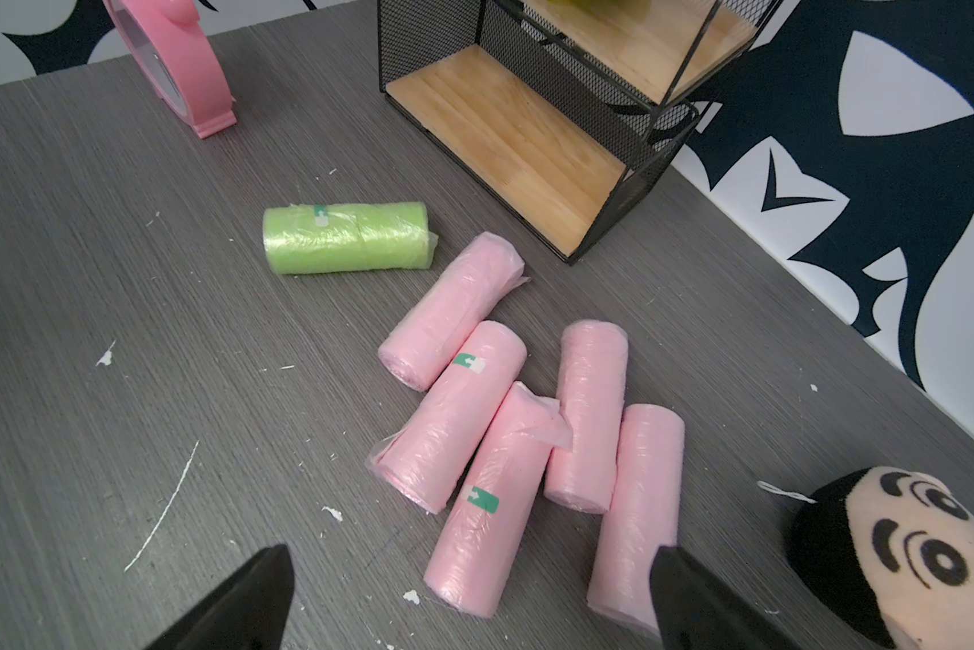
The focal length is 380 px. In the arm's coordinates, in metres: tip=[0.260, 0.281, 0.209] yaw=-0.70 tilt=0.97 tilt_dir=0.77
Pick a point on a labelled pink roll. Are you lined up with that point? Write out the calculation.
Labelled pink roll: pixel (482, 275)
Going straight down, the gripper lands at: (443, 569)
Error right in the picture ≈ 0.021 m
Error up in the picture ≈ 0.199 m
Picture right, in the arm's axes = (cos(yaw), sin(yaw)) = (cos(-0.70), sin(-0.70)) = (0.765, -0.644)
Picture up, in the arm's axes = (-sin(yaw), cos(yaw)) = (0.644, 0.765)
Move = error right × picture right + error up × picture up = 0.021 × (0.765, -0.644) + 0.199 × (0.644, 0.765) = (0.144, 0.139) m
Goal = tip + move = (0.260, 0.281) + (0.144, 0.139) = (0.404, 0.420) m
Length of the move = √(0.144² + 0.139²) = 0.200 m
Lined up (within 0.02 m)? 0.200 ≥ 0.02, so no
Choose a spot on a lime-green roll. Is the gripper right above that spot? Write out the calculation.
Lime-green roll: pixel (318, 239)
Going straight down, the gripper lands at: (443, 569)
Error right in the picture ≈ -0.113 m
Error up in the picture ≈ 0.218 m
Picture right, in the arm's axes = (cos(yaw), sin(yaw)) = (cos(-0.70), sin(-0.70)) = (0.765, -0.644)
Picture up, in the arm's axes = (-sin(yaw), cos(yaw)) = (0.644, 0.765)
Move = error right × picture right + error up × picture up = -0.113 × (0.765, -0.644) + 0.218 × (0.644, 0.765) = (0.054, 0.240) m
Goal = tip + move = (0.260, 0.281) + (0.054, 0.240) = (0.314, 0.521) m
Length of the move = √(0.054² + 0.240²) = 0.246 m
Lined up (within 0.02 m)? 0.246 ≥ 0.02, so no
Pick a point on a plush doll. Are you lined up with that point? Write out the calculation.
Plush doll: pixel (897, 558)
Going straight down, the gripper lands at: (443, 569)
Error right in the picture ≈ 0.278 m
Error up in the picture ≈ 0.008 m
Picture right, in the arm's axes = (cos(yaw), sin(yaw)) = (cos(-0.70), sin(-0.70)) = (0.765, -0.644)
Picture up, in the arm's axes = (-sin(yaw), cos(yaw)) = (0.644, 0.765)
Move = error right × picture right + error up × picture up = 0.278 × (0.765, -0.644) + 0.008 × (0.644, 0.765) = (0.218, -0.173) m
Goal = tip + move = (0.260, 0.281) + (0.218, -0.173) = (0.478, 0.108) m
Length of the move = √(0.218² + (-0.173)²) = 0.278 m
Lined up (within 0.02 m)? 0.278 ≥ 0.02, so no
